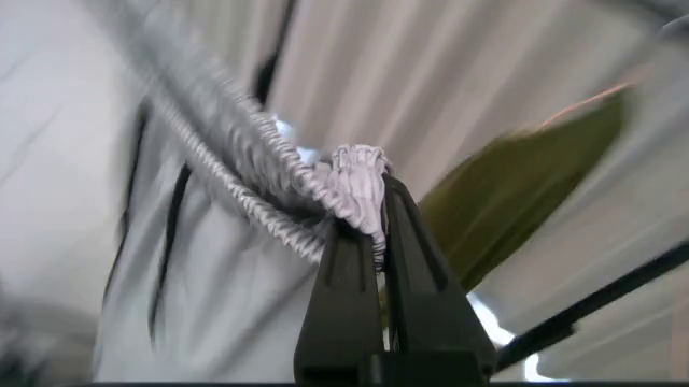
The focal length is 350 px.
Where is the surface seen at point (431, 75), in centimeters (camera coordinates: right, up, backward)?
(31.4, 41.4, -121.9)

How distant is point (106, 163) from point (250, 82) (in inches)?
30.41

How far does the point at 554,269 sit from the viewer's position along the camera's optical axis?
3.913 feet

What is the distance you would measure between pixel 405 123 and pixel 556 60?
53.7 centimetres

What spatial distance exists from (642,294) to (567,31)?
817 millimetres

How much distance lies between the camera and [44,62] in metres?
1.480

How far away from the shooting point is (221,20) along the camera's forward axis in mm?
1673

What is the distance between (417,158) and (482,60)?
1.424 ft

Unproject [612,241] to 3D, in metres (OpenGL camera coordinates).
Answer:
(0.826, -0.147, -1.045)

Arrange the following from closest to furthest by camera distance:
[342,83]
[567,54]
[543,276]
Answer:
[567,54], [543,276], [342,83]

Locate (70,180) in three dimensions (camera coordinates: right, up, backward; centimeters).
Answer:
(-92.9, 4.6, -117.6)

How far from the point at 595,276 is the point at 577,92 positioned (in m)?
0.598

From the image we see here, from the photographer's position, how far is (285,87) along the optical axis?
5.510 feet

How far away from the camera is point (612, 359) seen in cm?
119.0

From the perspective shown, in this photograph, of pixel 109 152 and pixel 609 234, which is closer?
pixel 609 234

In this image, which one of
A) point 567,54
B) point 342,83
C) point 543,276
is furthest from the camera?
point 342,83

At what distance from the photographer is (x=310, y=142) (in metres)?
1.717

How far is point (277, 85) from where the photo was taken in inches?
67.48

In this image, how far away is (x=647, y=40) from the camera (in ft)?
2.719

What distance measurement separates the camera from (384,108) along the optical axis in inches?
54.70

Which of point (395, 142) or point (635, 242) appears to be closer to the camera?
point (635, 242)

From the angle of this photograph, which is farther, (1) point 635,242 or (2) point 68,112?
(2) point 68,112

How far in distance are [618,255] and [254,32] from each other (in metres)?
1.643
